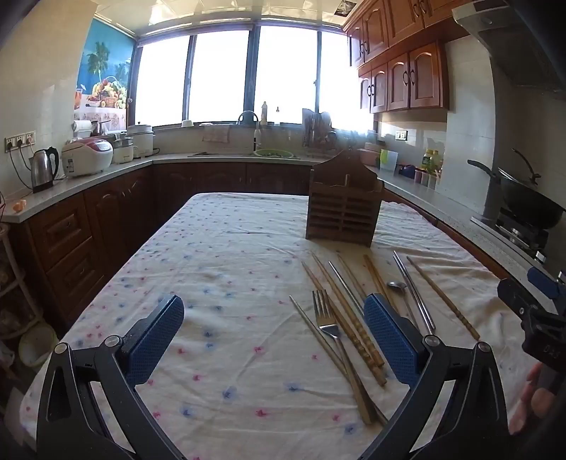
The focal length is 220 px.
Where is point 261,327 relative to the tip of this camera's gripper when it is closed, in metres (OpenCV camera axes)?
(-0.012, 0.071, 0.096)

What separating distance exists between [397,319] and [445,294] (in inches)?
12.35

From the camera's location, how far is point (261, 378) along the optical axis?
0.167 metres

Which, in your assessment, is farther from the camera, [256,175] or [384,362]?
[256,175]

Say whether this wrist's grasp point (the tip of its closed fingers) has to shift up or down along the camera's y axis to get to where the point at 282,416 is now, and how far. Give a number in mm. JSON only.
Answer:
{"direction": "down", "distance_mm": 116}

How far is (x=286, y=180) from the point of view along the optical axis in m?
1.461

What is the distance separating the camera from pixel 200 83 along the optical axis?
5.806 feet

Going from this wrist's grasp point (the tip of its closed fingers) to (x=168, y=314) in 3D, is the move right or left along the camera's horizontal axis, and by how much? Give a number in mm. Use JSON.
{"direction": "left", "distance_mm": 48}

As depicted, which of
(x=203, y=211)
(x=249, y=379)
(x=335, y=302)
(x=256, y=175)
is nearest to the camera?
(x=249, y=379)

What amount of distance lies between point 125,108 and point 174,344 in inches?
100.35

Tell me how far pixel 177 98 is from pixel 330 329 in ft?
7.941

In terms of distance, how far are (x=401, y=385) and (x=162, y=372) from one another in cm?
23.3

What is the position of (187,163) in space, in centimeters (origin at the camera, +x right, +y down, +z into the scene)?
(-59.2, -47.8, 139.1)

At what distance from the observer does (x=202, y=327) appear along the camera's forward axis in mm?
218

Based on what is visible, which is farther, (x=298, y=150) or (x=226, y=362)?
(x=298, y=150)

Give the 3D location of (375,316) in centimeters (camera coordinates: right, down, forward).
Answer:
(5.0, 4.1, 9.2)

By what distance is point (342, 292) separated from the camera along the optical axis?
0.945 ft

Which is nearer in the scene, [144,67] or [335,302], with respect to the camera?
[335,302]

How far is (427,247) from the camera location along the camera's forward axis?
1.396 ft

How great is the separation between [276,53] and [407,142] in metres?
1.517

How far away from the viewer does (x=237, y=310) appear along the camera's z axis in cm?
24.7

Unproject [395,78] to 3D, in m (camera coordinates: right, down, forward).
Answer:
(0.859, -1.074, 1.060)

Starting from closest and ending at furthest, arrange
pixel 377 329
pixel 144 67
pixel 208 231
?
pixel 377 329
pixel 208 231
pixel 144 67

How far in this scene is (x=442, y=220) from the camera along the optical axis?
0.553 metres

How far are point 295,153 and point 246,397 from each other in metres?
1.933

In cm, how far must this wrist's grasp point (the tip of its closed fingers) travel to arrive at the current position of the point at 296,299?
15.6

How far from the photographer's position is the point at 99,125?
1219 millimetres
